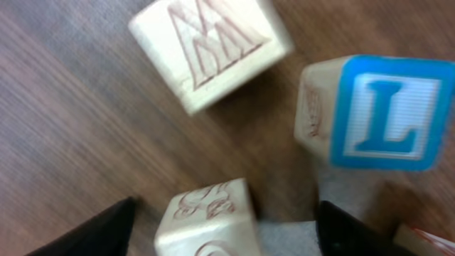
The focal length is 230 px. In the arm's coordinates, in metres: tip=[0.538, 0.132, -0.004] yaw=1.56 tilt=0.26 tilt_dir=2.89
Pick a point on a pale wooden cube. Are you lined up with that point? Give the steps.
Pale wooden cube: at (207, 226)
Going straight down, the gripper lands at: (224, 212)
Gap right in the picture ~ -0.006 m
Gap up in the picture ~ 0.009 m (measured in the arm's xy plane; from this camera angle, the point appears below the landing spot)
Picture right, in the arm's axes = (cos(yaw), sin(yaw)) = (cos(1.56), sin(1.56)) = (0.011, 1.000)
Picture up, in the arm's axes = (-sin(yaw), cos(yaw)) = (-1.000, 0.011)
Move = gap right * picture right + gap up * picture up = -0.006 * (0.011, 1.000) + 0.009 * (-1.000, 0.011) = (-0.009, -0.006) m
New position = tip + move = (0.538, 0.132) + (-0.009, -0.006) = (0.529, 0.126) m
Length of the move = sqrt((-0.009)**2 + (-0.006)**2) = 0.011 m
Lined up (within 0.02 m)? 0.011 < 0.02, so yes
